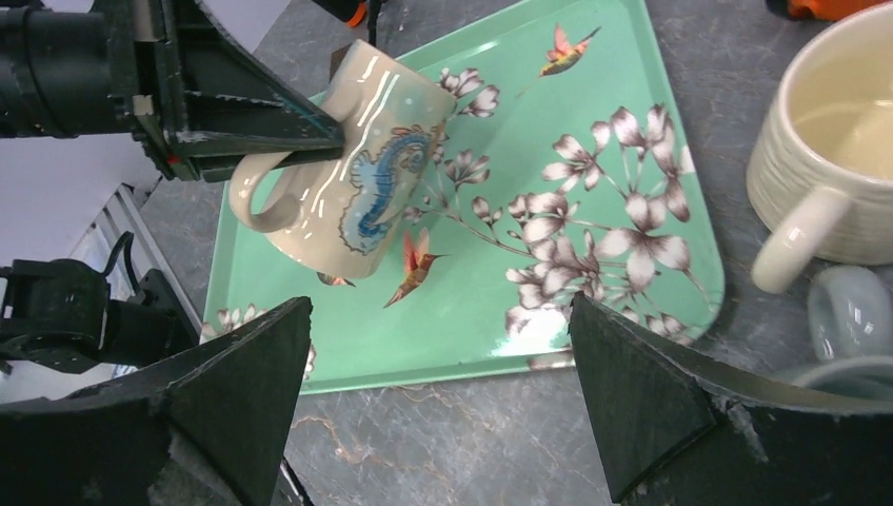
I need to move sideways to line up with the cream mug seen at (819, 171), and the move is 16 cm right.
I need to move sideways to line up with the tray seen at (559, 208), and the move is 8 cm right.
The cream mug seen at (819, 171) has a depth from the camera of 19 cm.
